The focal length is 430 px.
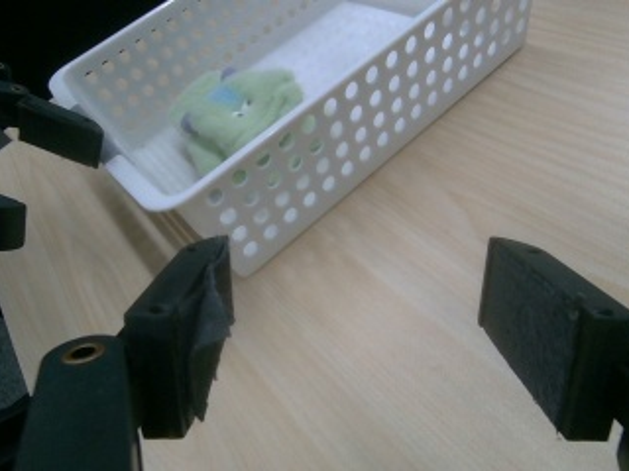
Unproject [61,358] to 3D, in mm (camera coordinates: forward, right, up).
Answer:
(64, -38, -18)

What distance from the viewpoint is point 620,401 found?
6.7cm

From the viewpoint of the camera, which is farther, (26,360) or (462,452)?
(26,360)

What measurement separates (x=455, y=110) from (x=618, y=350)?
25.1cm

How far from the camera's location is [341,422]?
0.642ft

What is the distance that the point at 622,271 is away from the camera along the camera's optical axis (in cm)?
19.9

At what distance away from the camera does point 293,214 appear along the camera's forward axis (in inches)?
9.81

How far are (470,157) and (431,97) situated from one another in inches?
1.87

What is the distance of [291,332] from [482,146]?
16.4cm

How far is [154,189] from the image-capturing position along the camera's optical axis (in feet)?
0.650

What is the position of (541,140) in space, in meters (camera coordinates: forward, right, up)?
(0.256, 0.137, 0.058)

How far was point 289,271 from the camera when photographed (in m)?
0.252

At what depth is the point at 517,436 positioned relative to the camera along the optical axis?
173mm

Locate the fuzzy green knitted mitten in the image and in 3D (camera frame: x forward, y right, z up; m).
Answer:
(228, 110), at (0.287, -0.057, 0.084)

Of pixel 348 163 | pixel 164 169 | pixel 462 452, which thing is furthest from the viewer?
pixel 164 169

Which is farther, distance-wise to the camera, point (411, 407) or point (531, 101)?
point (531, 101)

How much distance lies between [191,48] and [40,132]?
184 millimetres

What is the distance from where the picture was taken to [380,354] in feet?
0.687
